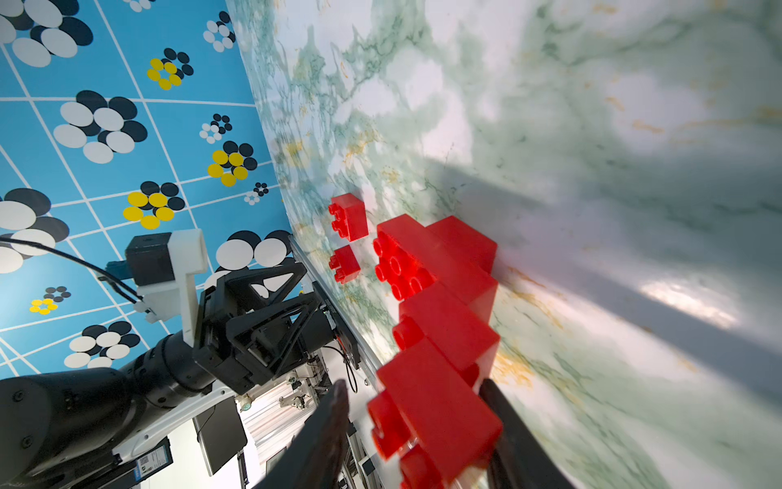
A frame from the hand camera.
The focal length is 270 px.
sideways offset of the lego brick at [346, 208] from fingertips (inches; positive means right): -2.0
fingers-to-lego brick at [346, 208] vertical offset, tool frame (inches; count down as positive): -0.3
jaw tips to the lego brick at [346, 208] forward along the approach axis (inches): 6.0
